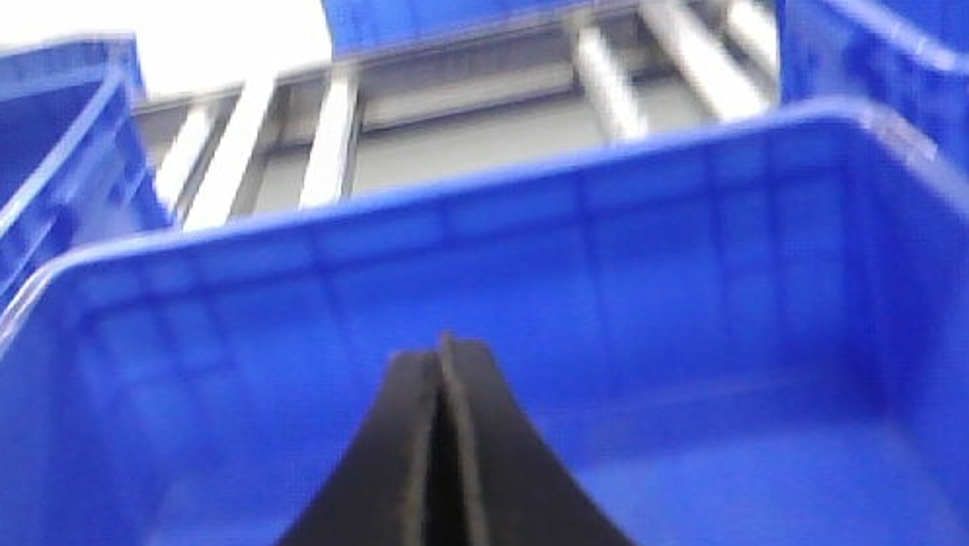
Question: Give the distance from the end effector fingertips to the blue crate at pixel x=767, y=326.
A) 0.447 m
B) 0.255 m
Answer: A) 0.447 m

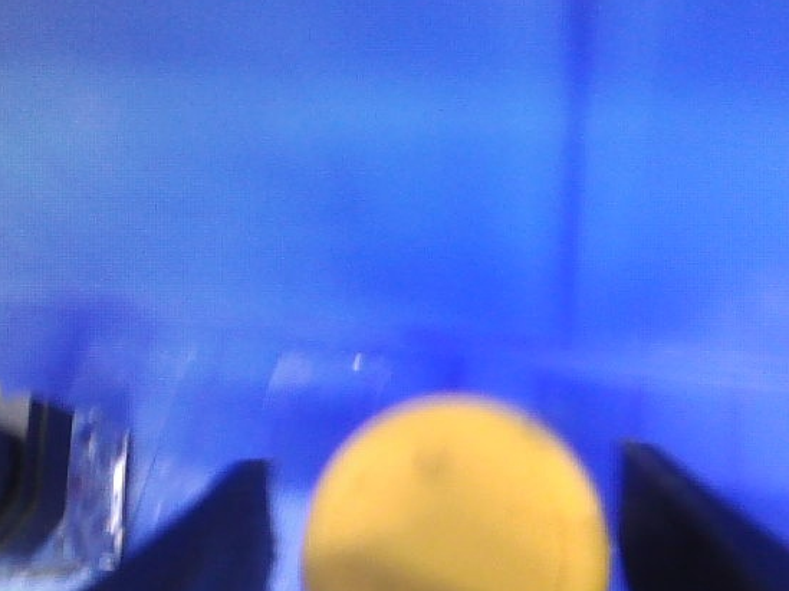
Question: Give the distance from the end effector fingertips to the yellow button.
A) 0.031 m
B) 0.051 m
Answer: A) 0.031 m

